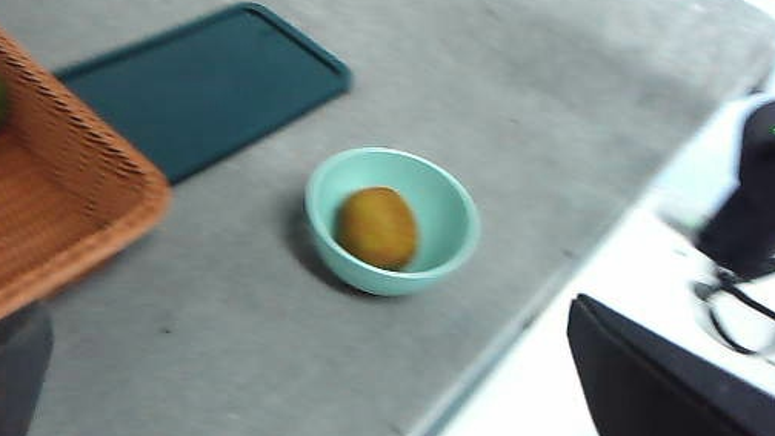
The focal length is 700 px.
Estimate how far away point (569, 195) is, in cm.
61.1
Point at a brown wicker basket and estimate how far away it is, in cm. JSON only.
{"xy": [26, 209], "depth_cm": 48.8}
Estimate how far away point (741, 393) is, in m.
0.087
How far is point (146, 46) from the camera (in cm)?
65.2
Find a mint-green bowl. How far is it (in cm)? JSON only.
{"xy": [446, 214], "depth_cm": 51.8}
